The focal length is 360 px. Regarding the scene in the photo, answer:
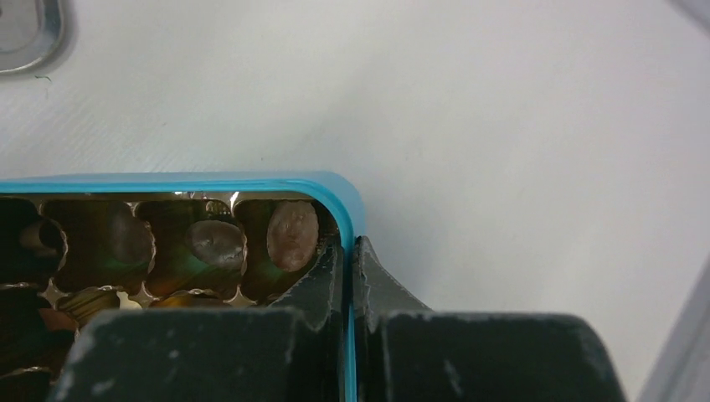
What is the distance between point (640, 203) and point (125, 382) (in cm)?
37.6

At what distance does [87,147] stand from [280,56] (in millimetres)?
149

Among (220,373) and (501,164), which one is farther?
(501,164)

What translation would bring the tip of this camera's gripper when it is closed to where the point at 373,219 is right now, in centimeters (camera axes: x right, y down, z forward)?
(1.6, -0.4, 12.0)

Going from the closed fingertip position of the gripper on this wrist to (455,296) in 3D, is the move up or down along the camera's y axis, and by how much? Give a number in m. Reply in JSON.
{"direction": "down", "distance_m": 0.054}

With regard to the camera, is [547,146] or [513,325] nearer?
[513,325]

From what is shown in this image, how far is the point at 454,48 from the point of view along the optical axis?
0.293 meters

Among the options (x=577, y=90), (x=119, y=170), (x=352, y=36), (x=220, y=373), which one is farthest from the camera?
(x=577, y=90)

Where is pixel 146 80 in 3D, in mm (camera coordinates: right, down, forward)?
(-148, -87, 258)

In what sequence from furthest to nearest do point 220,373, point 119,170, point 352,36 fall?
point 352,36
point 119,170
point 220,373

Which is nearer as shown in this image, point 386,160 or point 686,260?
point 386,160

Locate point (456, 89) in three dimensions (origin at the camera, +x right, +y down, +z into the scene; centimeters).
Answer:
(8.3, -9.1, 28.9)

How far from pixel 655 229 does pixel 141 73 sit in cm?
42.3

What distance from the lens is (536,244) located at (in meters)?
0.285

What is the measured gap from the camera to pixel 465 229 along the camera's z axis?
278 millimetres

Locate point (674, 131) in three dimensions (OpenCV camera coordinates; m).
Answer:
(0.280, -0.062, 0.313)

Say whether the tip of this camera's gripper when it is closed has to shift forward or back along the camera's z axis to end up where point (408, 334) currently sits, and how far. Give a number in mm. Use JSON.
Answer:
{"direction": "back", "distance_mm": 117}

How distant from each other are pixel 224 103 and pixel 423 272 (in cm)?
19.2

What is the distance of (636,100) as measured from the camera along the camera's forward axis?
0.311 m

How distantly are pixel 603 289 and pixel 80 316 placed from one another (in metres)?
0.355

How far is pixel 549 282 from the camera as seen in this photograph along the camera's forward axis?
283 millimetres

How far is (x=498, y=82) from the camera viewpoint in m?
0.295

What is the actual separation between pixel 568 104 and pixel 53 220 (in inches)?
14.26

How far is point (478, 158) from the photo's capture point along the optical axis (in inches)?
11.24

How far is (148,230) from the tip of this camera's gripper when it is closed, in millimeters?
104

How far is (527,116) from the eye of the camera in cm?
29.5

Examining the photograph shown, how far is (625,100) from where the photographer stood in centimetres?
31.0
